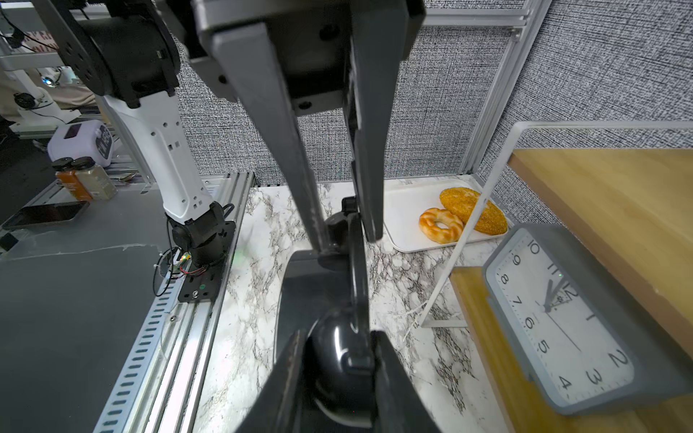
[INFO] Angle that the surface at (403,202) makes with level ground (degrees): 2 deg
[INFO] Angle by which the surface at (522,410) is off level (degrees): 16 deg
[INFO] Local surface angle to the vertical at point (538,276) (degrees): 6 deg
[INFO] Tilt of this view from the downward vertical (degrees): 47 deg
